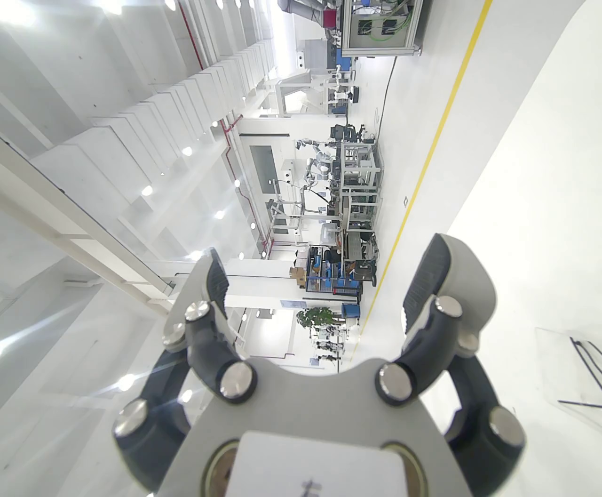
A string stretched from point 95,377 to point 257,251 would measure 4.80 m.
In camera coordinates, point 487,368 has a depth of 0.42 m.
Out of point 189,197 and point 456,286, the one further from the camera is point 189,197.
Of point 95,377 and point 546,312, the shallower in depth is point 546,312.
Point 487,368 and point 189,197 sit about 6.00 m from each other.
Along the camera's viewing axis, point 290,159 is 7.02 m out.
